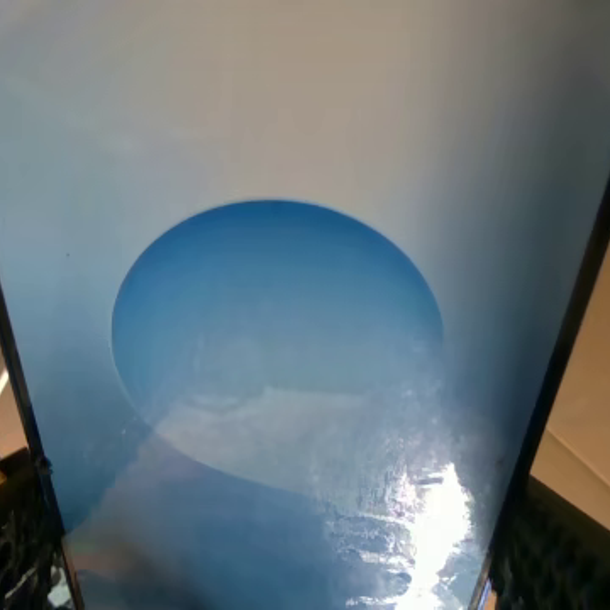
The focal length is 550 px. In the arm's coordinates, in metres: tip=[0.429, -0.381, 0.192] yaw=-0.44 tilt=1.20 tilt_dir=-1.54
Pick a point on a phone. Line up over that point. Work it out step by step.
Phone: pixel (278, 339)
Going straight down, the gripper lands at: (276, 500)
Offset right in the picture ≈ 0.019 m
Offset up in the picture ≈ 0.027 m
Picture right, in the arm's axes = (cos(yaw), sin(yaw)) = (cos(-0.44), sin(-0.44)) = (0.905, -0.426)
Picture up, in the arm's axes = (-sin(yaw), cos(yaw)) = (0.426, 0.905)
Move = offset right · picture right + offset up · picture up = 0.019 · (0.905, -0.426) + 0.027 · (0.426, 0.905) = (0.029, 0.016) m
Goal = tip + move = (0.429, -0.381) + (0.029, 0.016) = (0.458, -0.365) m
Length of the move = √(0.029² + 0.016²) = 0.033 m
Lined up before moving (within 0.02 m)? 0.033 ≥ 0.02, so no
